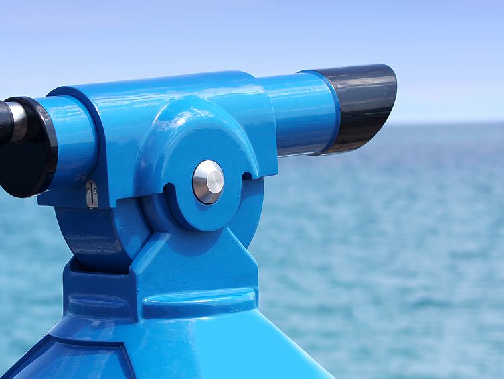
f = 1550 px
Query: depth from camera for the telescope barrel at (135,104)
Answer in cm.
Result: 172.4cm
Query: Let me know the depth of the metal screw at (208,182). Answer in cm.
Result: 172.6cm
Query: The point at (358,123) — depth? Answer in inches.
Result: 76.1in
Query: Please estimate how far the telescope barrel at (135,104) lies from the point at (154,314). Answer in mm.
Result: 234mm
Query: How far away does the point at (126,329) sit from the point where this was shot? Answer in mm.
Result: 1724mm
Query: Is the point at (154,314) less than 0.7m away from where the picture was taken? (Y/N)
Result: N
